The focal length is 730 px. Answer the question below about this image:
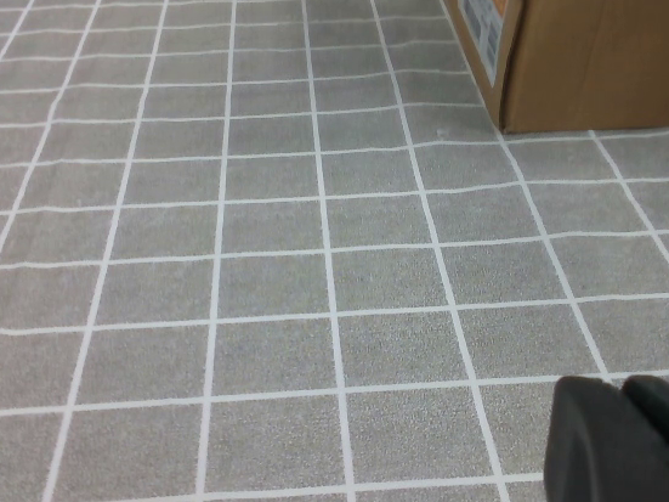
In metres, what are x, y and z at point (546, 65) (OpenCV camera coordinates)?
(0.104, -0.091, 0.370)

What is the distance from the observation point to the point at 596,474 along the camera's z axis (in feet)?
0.263

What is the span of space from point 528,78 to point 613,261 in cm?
10.8

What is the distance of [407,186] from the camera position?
365 mm

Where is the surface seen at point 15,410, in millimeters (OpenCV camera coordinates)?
(-115, 58, 265)

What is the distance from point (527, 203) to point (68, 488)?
234 mm

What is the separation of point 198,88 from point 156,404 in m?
0.232

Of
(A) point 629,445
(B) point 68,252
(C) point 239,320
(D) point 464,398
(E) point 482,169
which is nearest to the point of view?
(A) point 629,445

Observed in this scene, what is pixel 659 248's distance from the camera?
1.074ft

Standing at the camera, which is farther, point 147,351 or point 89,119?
point 89,119

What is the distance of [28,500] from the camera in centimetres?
23.7

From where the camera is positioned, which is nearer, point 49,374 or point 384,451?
point 384,451

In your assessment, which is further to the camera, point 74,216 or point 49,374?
point 74,216

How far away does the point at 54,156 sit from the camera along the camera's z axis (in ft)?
1.274

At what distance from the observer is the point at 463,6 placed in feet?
1.520

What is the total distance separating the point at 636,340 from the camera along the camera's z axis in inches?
11.28

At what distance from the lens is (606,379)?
0.893 ft

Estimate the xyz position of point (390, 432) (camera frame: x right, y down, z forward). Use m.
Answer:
(0.020, 0.063, 0.255)

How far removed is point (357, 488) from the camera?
9.41 inches

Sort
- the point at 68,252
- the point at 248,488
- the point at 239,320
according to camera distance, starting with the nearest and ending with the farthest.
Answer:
1. the point at 248,488
2. the point at 239,320
3. the point at 68,252

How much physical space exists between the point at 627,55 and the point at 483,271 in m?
0.140

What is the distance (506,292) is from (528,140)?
11.9 centimetres

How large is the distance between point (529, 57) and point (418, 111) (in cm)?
7.2
